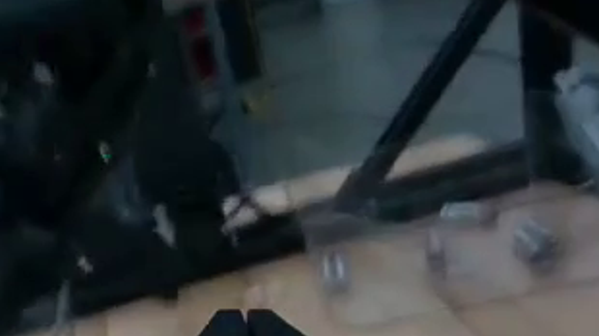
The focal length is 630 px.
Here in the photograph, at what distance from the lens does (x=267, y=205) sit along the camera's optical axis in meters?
0.701

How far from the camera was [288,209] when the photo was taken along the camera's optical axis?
685 millimetres

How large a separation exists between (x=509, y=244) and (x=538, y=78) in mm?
175

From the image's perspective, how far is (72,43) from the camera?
0.289m

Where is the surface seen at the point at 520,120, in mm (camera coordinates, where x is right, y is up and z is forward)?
(224, 47, 709)

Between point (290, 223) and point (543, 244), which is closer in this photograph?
point (543, 244)

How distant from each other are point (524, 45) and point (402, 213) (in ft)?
0.630

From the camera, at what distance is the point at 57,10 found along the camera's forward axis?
270 millimetres

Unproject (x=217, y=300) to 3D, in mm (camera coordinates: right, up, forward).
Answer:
(-77, -124, 577)

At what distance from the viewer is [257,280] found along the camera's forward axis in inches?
23.63

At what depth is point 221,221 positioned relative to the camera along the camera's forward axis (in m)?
0.618

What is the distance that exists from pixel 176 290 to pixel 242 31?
3.406 m

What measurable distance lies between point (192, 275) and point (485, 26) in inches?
14.12

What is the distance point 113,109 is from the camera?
326mm

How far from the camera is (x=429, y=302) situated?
52.1 cm

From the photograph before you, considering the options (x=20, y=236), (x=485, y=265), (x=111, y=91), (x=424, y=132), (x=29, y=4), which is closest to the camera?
(x=29, y=4)

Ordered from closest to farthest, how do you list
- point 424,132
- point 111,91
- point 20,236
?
1. point 20,236
2. point 111,91
3. point 424,132

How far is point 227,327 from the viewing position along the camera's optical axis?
0.094 meters

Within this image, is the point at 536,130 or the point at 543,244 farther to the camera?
the point at 536,130

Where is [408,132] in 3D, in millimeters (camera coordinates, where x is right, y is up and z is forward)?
(100, 32, 632)

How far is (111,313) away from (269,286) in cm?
15.8

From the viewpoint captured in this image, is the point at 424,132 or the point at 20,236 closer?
the point at 20,236

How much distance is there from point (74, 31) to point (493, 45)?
0.475 m
